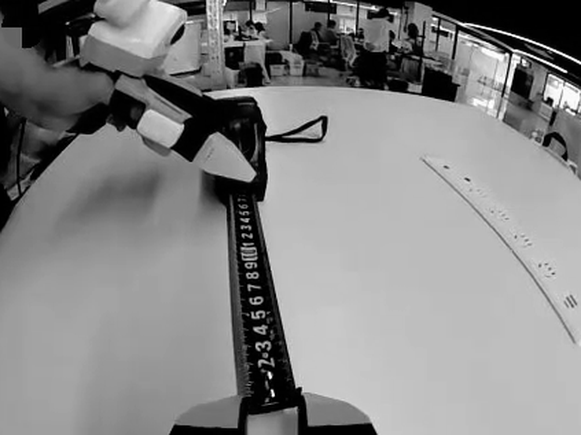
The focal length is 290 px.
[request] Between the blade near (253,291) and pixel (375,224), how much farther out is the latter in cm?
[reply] roughly 7.7 cm
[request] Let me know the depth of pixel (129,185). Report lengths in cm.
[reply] roughly 28.3 cm
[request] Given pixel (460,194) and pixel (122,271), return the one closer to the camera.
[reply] pixel (122,271)
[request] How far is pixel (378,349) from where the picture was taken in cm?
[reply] roughly 14.6 cm
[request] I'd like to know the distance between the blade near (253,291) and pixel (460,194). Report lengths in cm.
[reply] roughly 26.6 cm
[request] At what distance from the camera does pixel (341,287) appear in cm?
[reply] roughly 18.2 cm
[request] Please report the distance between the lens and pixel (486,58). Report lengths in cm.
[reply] roughly 404.9 cm
